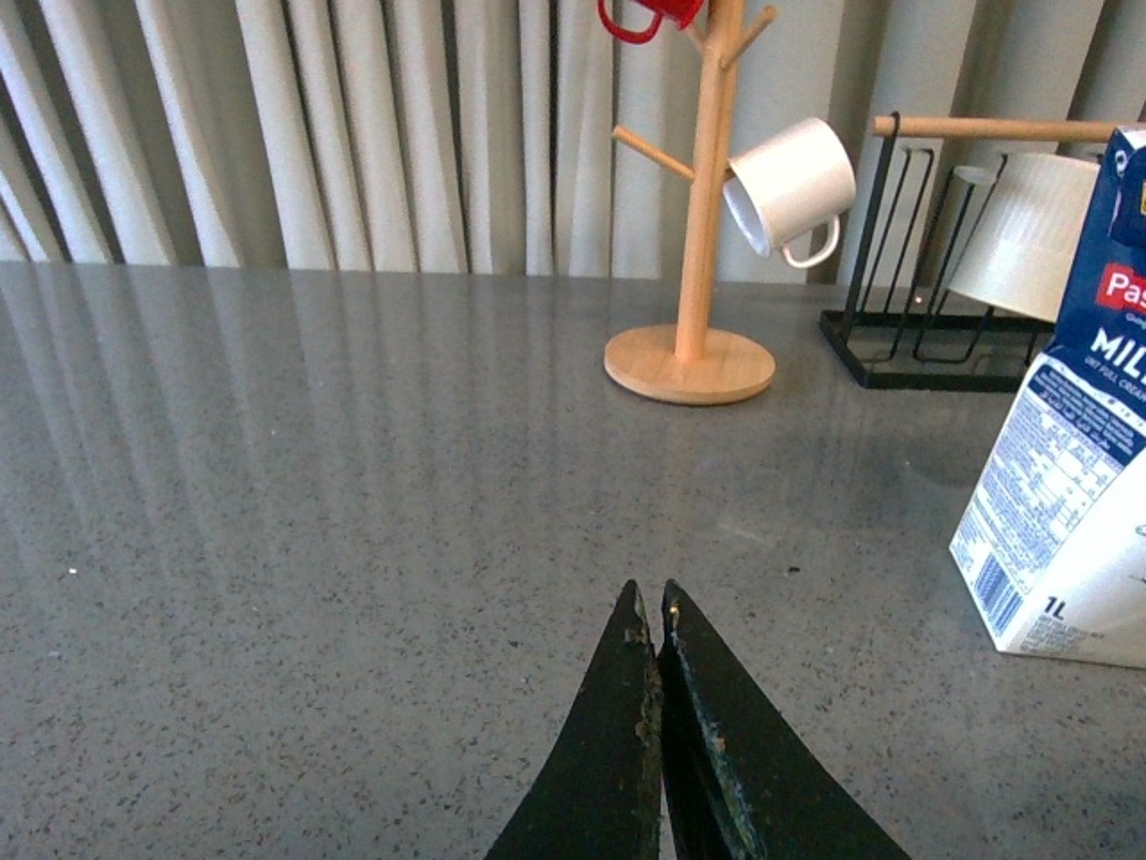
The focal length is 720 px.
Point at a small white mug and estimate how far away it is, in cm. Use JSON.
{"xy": [790, 187], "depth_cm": 45.7}
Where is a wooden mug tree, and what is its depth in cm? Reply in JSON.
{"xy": [686, 362], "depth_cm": 53.0}
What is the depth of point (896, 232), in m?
0.687
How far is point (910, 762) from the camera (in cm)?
25.1
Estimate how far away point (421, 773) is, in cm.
24.2
